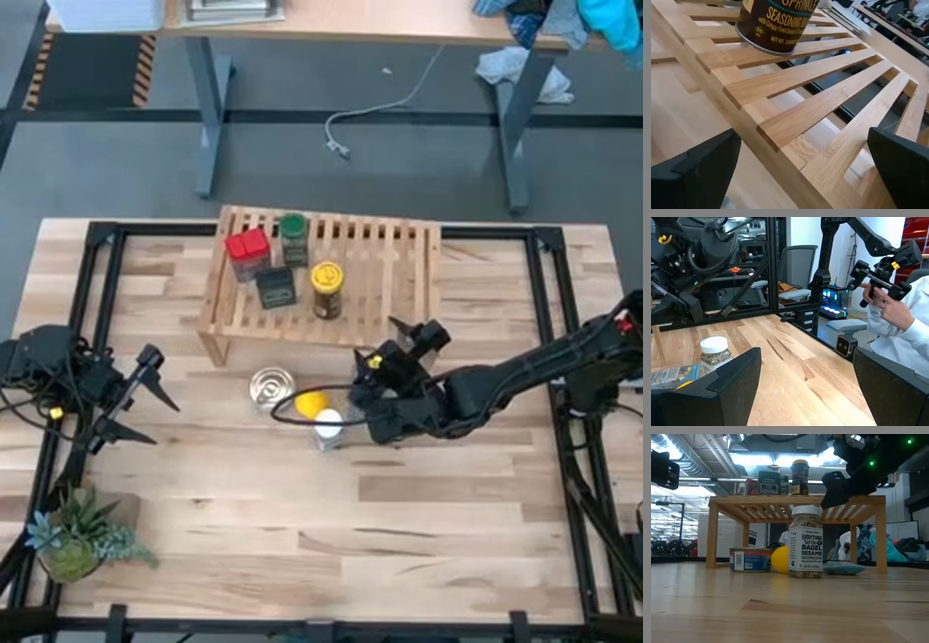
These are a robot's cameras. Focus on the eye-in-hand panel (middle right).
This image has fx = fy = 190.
The camera is separated from the spot at pixel column 717, row 320 by 73.1 cm.
Looking at the spot at pixel column 837, row 254 and the spot at pixel column 782, row 348, what sits nearer the lens is the spot at pixel column 782, row 348.
The estimated depth of the spot at pixel column 665, row 383 from the camera is 35.2 cm.
From the camera's viewpoint, the farther of the spot at pixel column 717, row 412 and the spot at pixel column 787, row 359 is the spot at pixel column 787, row 359.
From where the picture was taken, the spot at pixel column 800, row 366 is about 44.0 cm away.
The estimated distance from the spot at pixel column 800, row 366 to the spot at pixel column 717, row 412 is 39.2 cm.
Measured point to point, the spot at pixel column 665, row 383 and the spot at pixel column 782, row 348 are 28.2 cm apart.
